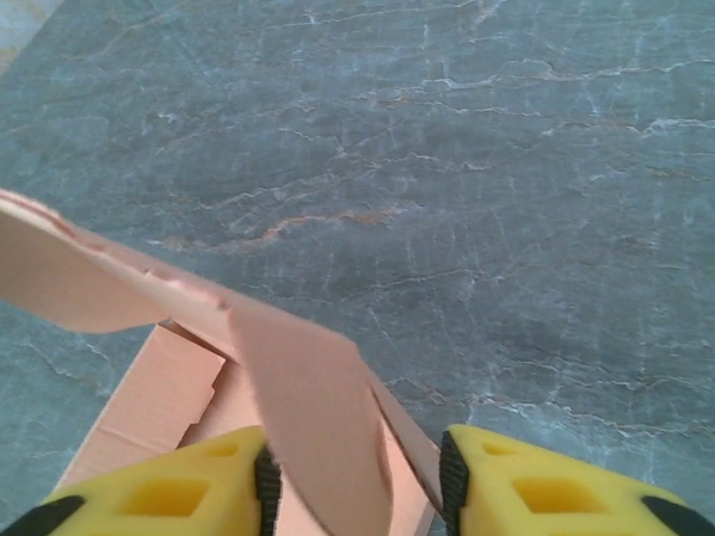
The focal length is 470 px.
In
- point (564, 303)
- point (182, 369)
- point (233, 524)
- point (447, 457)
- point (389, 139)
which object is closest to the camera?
point (233, 524)

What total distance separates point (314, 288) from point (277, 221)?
0.186ft

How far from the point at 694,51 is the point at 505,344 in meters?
0.190

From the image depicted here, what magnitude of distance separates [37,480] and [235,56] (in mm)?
331

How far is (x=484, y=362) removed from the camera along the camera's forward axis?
21.6cm

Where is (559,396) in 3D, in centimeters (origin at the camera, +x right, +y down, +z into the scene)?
(8.7, 5.6, 20.0)

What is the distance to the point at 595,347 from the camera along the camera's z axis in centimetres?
20.3

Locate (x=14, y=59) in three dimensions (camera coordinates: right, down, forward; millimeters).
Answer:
(-385, -235, 522)

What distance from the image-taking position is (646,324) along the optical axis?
20.0 centimetres

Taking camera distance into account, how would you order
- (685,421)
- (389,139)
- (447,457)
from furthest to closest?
(389,139)
(685,421)
(447,457)

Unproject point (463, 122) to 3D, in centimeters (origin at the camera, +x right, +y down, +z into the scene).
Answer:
(6.3, -8.7, 27.8)

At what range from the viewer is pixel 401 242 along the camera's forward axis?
10.13 inches

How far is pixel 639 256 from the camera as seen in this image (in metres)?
0.213

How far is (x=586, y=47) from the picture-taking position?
27.1 cm

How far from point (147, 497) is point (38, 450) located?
10.99 inches

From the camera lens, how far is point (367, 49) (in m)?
0.333

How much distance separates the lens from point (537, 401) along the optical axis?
0.202 meters

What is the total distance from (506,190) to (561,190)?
27mm

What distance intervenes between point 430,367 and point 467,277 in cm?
4.9

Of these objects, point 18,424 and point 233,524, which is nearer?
point 233,524

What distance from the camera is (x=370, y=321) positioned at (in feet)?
0.800

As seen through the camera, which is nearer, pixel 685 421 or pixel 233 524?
pixel 233 524

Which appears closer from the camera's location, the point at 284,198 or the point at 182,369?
the point at 182,369
